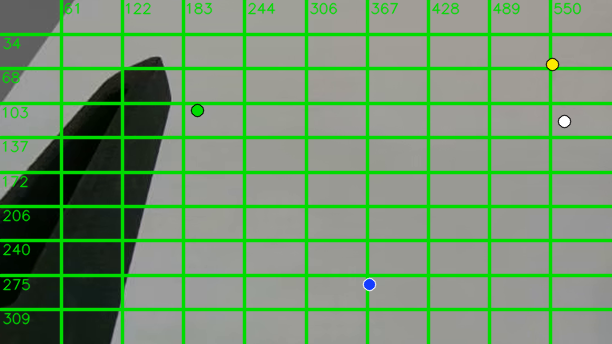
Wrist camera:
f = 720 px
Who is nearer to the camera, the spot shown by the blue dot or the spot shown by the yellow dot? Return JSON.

{"estimate": "spot shown by the blue dot"}

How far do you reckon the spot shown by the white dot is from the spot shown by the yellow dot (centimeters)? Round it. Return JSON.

{"estimate_cm": 5}

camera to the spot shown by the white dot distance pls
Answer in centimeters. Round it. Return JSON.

{"estimate_cm": 41}

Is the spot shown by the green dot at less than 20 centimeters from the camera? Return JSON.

{"estimate": false}

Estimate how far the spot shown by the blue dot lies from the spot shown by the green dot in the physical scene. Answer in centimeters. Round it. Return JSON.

{"estimate_cm": 16}

